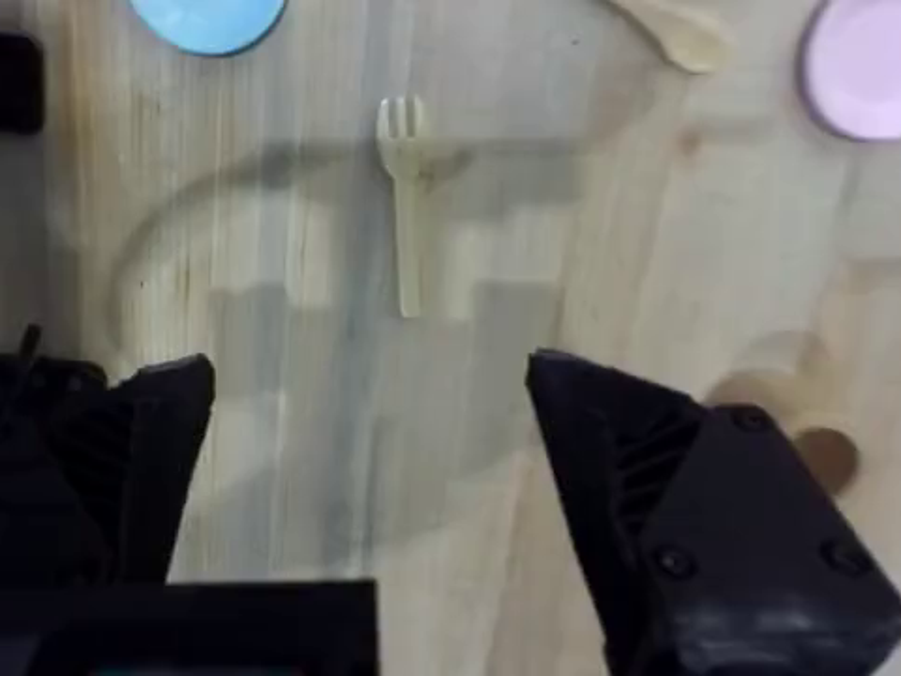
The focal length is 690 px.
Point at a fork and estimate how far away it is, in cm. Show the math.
Pixel: (402, 124)
Edge pixels: (403, 98), (403, 316)
Span in pixels = 316 − 98 = 218 px
Actual span ≈ 11.2 cm
Depth = focal length × actual span / span in pixels = 690 × 11.2 / 218 = 35.4 cm
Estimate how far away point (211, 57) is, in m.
0.339
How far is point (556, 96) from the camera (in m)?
0.339
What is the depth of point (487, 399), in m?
0.385
